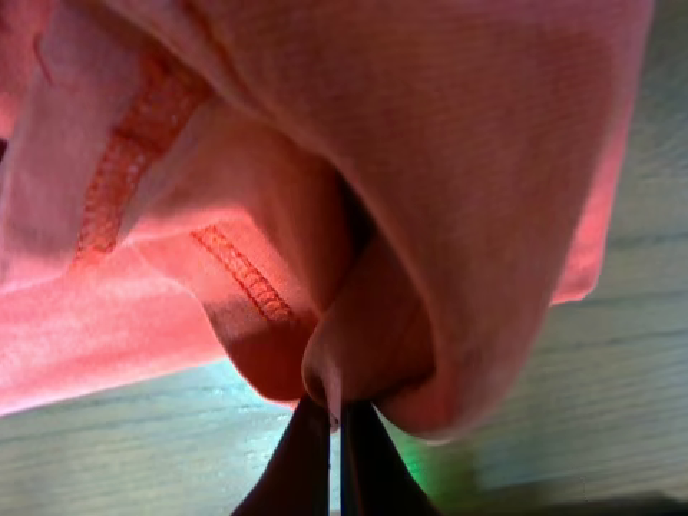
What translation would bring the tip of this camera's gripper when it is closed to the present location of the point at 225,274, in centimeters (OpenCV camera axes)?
(-2.3, -3.1, 0.8)

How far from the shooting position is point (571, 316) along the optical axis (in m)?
0.136

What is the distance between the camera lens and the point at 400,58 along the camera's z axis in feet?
0.248

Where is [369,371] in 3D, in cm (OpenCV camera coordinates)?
(0.5, 2.5, 10.2)

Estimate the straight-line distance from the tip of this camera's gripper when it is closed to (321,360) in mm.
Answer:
15

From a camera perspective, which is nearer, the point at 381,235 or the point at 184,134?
the point at 184,134

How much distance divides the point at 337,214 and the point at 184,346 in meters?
0.056

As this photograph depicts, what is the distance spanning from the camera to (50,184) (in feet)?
0.249

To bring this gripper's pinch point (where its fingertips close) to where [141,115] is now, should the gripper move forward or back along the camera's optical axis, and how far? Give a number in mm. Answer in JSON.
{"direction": "back", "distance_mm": 22}

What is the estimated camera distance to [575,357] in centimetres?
14.6

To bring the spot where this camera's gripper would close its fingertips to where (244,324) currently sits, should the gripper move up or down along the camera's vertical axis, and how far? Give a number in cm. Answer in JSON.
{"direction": "up", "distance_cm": 1.9}

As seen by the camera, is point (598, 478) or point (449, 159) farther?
point (598, 478)

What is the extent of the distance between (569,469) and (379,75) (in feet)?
0.569

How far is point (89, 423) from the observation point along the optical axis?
144 millimetres

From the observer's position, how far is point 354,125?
79 millimetres

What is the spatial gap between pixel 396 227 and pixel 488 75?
3.1 cm

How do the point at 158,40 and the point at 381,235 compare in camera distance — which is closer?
the point at 158,40

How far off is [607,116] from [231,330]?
0.095 metres

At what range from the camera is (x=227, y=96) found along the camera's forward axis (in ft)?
0.248

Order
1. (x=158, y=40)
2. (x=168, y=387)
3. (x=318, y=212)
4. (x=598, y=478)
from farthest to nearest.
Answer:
(x=598, y=478) > (x=168, y=387) > (x=318, y=212) > (x=158, y=40)

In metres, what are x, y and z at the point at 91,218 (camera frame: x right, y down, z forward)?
(-0.044, -0.007, 0.080)

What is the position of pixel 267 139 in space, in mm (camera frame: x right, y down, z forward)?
(-14, -22, 85)

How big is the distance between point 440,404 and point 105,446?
0.113 m

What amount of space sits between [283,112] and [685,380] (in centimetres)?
16.1

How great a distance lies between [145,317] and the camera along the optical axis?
11.0cm

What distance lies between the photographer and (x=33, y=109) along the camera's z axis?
0.073 meters

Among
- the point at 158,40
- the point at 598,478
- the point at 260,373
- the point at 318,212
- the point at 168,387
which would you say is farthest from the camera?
the point at 598,478
